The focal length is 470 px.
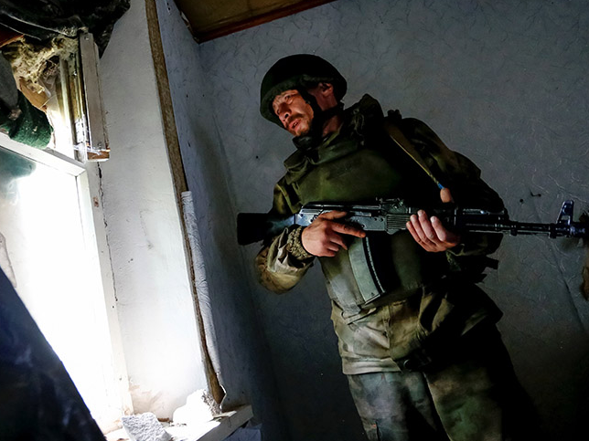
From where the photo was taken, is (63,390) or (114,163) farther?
(114,163)

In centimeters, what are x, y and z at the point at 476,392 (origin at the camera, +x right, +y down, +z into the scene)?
(47, 45, 130)

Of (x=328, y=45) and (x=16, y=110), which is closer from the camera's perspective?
(x=16, y=110)

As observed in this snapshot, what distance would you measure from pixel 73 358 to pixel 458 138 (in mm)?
1818

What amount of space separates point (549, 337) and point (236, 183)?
4.83 ft

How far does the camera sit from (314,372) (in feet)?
6.79

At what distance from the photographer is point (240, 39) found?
7.94 ft

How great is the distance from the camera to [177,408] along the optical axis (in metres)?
1.28

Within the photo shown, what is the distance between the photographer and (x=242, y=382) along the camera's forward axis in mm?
1517

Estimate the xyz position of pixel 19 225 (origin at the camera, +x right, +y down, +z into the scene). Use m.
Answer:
(-0.68, 0.01, 1.09)

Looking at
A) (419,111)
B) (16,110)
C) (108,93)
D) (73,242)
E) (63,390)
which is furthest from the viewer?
(419,111)

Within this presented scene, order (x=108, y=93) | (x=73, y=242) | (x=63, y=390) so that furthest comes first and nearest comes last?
(x=108, y=93)
(x=73, y=242)
(x=63, y=390)

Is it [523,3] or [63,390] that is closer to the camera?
[63,390]

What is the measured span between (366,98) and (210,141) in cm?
80

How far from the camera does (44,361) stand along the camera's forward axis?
0.45m

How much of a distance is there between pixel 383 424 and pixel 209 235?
2.71ft

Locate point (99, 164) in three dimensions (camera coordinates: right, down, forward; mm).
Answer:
(-642, -184, 1473)

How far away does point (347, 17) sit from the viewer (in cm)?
239

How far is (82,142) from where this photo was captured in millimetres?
1343

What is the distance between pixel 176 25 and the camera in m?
2.08

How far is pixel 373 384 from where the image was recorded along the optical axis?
4.75ft

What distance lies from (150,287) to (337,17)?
1.72m

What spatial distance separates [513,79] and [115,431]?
7.03 ft
